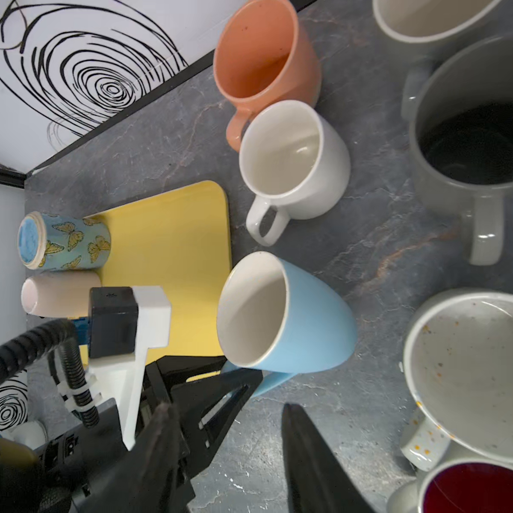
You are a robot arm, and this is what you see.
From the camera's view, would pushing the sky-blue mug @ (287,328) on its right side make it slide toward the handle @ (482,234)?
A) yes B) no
B

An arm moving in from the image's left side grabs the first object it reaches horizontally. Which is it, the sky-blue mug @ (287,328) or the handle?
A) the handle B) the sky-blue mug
B

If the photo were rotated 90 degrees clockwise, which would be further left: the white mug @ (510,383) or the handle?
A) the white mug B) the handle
A

